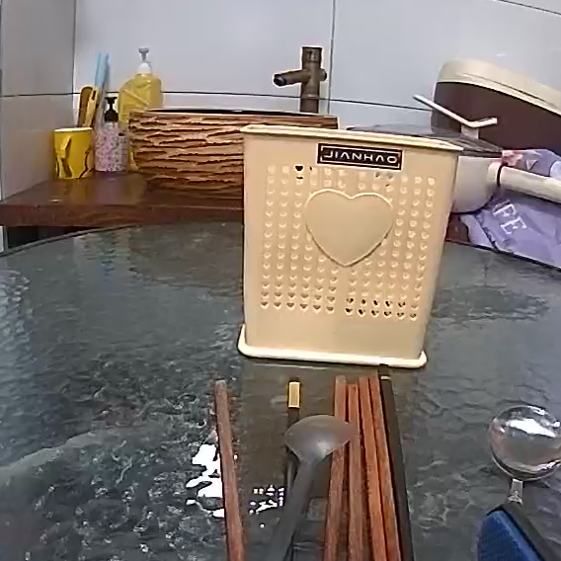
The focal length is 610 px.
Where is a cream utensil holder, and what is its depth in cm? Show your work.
Location: (345, 258)
Edges: (244, 239), (442, 253)
Span in pixels = sqrt((442 - 244)^2 + (253 - 239)^2) = 198 px
Actual span: about 13.3 cm
Depth = focal length * actual span / span in pixels = 610 * 13.3 / 198 = 41.0 cm
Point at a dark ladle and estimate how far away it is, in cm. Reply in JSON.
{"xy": [301, 483], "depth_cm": 28.4}
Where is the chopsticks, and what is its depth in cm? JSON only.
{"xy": [375, 522], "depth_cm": 25.4}
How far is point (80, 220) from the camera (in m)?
0.964
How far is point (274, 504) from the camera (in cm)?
27.7
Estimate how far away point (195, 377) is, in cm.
39.5
